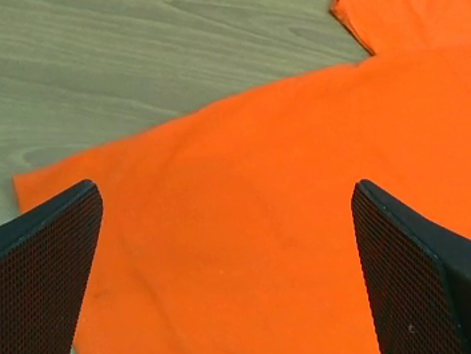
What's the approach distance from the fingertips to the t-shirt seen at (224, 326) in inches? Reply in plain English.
Along the gripper's pointing direction, the t-shirt lies ahead of the fingertips by 1.6 inches.

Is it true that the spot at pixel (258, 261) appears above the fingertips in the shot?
No.

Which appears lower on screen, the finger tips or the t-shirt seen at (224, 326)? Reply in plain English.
The t-shirt seen at (224, 326) is lower in the frame.

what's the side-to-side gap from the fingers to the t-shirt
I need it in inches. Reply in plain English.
Laterally, the t-shirt lies away from the gripper tips by 0.3 inches to the left.

